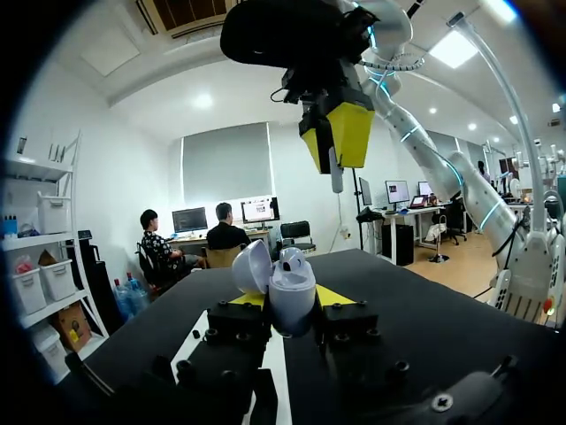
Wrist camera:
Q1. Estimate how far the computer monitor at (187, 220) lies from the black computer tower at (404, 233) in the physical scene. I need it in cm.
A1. approximately 293.9 centimetres

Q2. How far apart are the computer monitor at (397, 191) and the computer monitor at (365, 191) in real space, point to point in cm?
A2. approximately 64.9 centimetres

